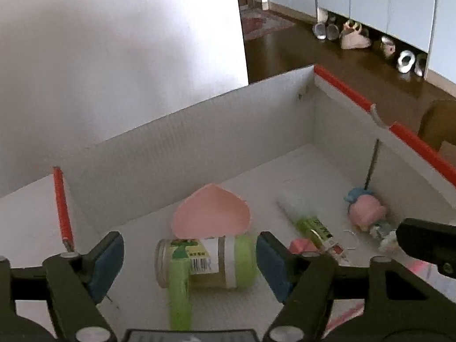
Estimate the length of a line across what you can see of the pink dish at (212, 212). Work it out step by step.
Actual size ≈ 6.9 cm
Edge pixels: (174, 213), (248, 207)
Size in the image = √((248 − 174)² + (213 − 207)²) = 74 px
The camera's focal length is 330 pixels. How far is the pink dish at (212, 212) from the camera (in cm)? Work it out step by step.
Distance from the camera = focal length × actual size ÷ size in the image = 330 × 6.9 ÷ 74 = 30.8 cm
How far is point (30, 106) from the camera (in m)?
0.973
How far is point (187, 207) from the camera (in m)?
0.313
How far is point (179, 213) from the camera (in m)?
0.307
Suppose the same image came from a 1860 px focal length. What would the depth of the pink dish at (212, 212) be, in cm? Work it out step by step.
Distance from the camera = focal length × actual size ÷ size in the image = 1860 × 6.9 ÷ 74 = 173.4 cm
